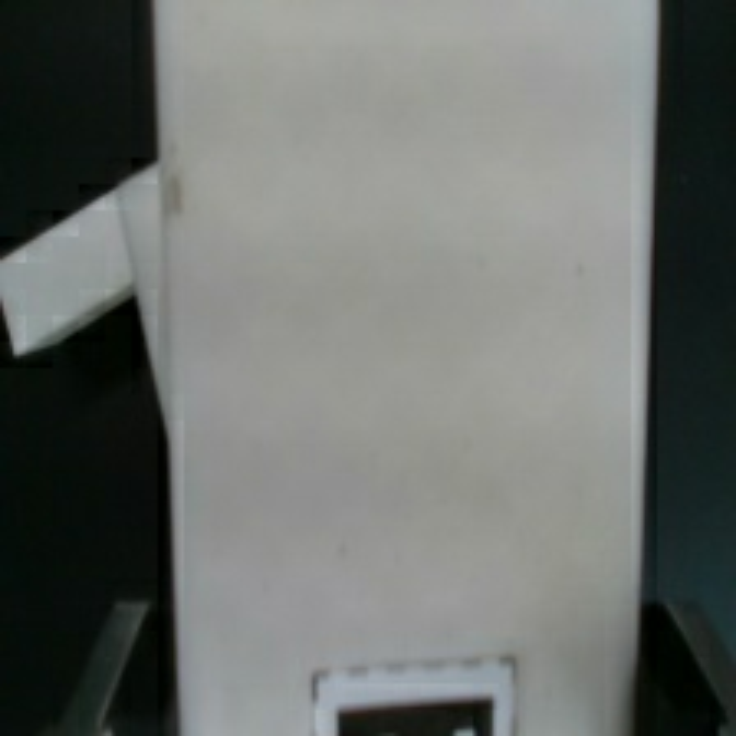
Along the camera's viewing axis, the surface at (142, 405) is 226 mm out.
Along the camera's viewing axis, the surface at (129, 540) is 230 mm out.
Along the camera's viewing axis, the surface at (142, 507) is 229 mm out.
